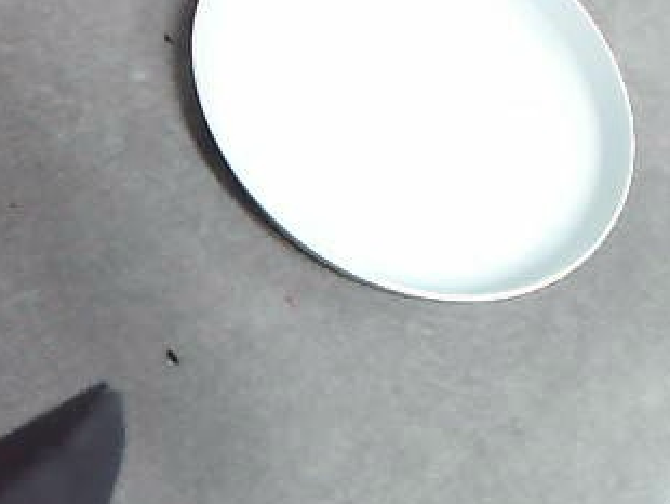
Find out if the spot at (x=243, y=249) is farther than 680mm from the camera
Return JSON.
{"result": false}
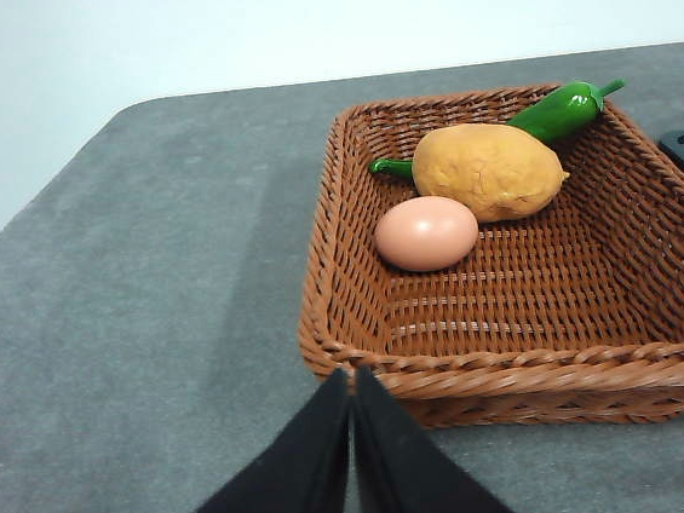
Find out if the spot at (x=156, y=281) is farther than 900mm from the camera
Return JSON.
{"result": false}
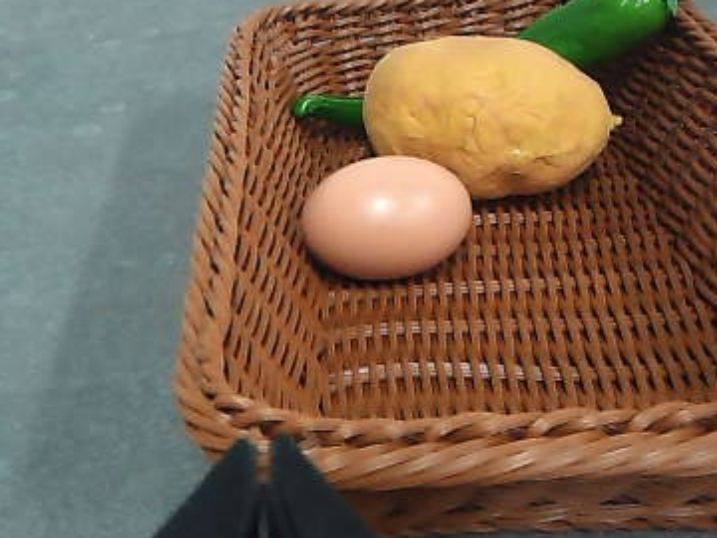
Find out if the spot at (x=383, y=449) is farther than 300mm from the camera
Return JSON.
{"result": false}
